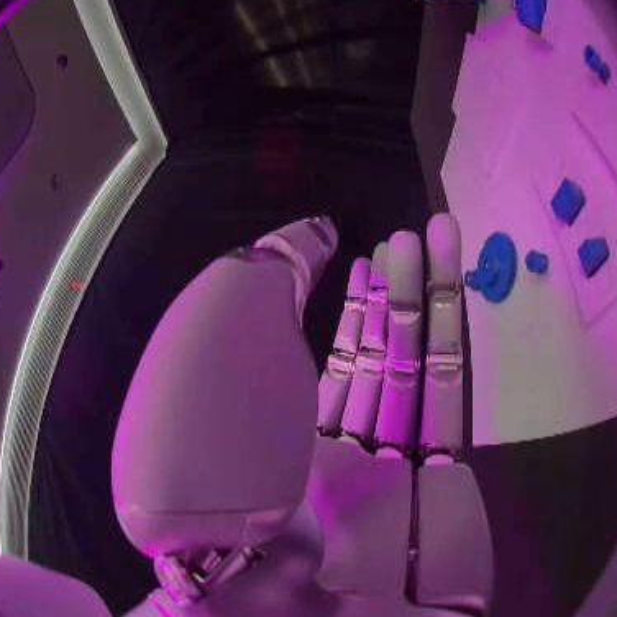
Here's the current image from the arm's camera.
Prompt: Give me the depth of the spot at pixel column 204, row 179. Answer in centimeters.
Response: 106.8

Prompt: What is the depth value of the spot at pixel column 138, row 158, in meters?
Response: 1.151

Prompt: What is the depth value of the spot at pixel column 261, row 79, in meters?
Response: 0.944

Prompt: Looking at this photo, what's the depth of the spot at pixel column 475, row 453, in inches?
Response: 8.0

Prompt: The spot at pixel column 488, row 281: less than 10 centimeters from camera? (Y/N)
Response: N.

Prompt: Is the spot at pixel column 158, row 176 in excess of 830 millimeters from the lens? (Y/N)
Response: Y.

